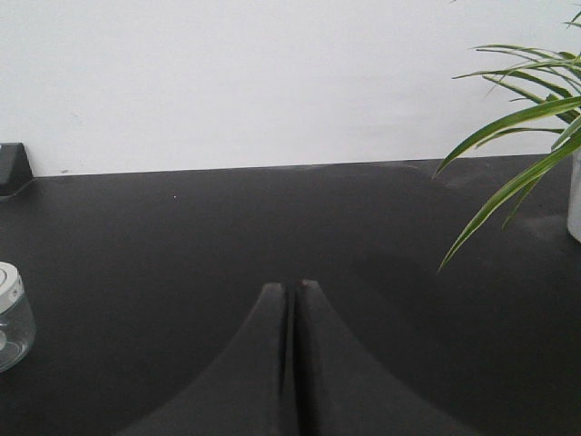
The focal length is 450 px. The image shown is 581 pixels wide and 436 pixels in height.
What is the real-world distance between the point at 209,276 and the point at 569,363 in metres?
0.388

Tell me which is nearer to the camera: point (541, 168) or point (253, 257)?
point (541, 168)

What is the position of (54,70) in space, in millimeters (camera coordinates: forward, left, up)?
(815, 420, 237)

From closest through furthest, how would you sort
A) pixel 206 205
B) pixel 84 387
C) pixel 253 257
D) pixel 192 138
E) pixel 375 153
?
pixel 84 387
pixel 253 257
pixel 206 205
pixel 192 138
pixel 375 153

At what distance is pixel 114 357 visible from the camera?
429 mm

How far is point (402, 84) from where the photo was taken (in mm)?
906

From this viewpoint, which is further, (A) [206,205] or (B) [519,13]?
(B) [519,13]

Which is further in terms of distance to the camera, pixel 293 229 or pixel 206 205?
pixel 206 205

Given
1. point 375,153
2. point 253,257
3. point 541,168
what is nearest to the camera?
point 541,168

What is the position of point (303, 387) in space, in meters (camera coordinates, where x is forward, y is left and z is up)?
(0.084, -0.003, -0.034)

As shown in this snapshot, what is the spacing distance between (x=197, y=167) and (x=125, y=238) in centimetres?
31.6

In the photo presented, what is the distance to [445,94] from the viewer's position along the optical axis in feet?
3.042

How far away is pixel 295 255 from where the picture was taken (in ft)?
1.968

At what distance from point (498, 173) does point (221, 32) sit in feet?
1.923

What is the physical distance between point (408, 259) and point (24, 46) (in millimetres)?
738

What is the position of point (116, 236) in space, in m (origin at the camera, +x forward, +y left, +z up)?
(0.653, 0.248, -0.049)

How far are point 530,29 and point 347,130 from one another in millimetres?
400

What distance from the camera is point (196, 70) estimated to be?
847mm

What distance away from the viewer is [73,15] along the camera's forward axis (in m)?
0.782

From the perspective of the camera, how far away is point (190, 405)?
0.224 ft

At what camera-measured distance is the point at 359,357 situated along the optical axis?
0.082 metres

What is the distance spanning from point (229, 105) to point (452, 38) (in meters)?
0.449

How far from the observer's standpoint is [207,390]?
72 mm
